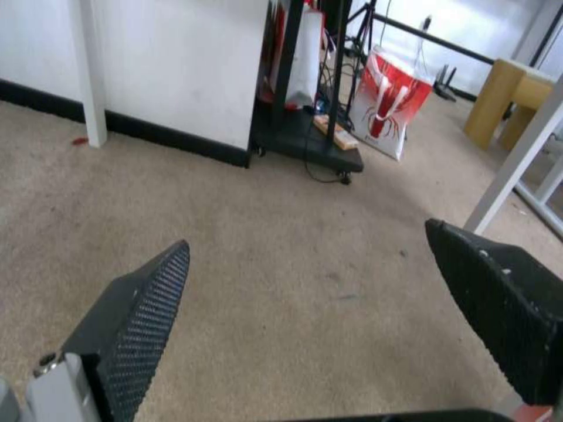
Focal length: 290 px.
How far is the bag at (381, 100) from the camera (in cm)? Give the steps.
Physical span ≈ 25.6 cm
Endpoints: (357, 89), (413, 115)
Apparent span = √((413 - 357)² + (115 - 89)²) = 62 px
Distance from the camera = focal length × physical span / apparent span = 290 × 25.6 / 62 = 119.7 cm
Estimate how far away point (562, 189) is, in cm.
173.0
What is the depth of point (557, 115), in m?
0.74
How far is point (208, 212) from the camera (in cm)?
75.3
